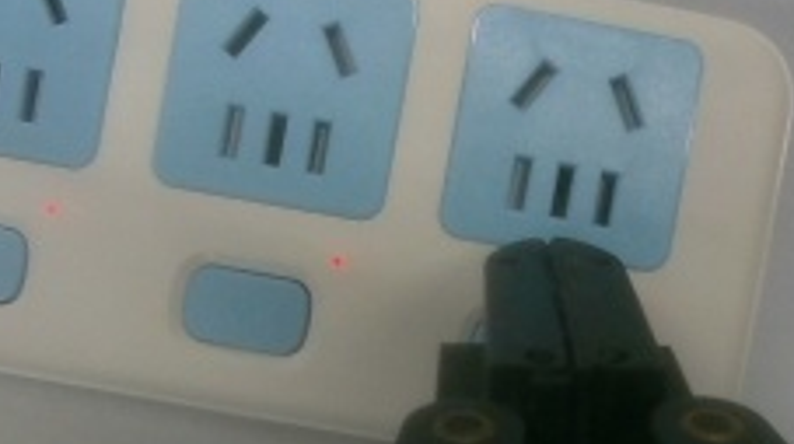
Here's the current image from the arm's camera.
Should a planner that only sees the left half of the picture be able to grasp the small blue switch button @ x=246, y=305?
Yes

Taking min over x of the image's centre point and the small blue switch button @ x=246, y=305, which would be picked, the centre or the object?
The object

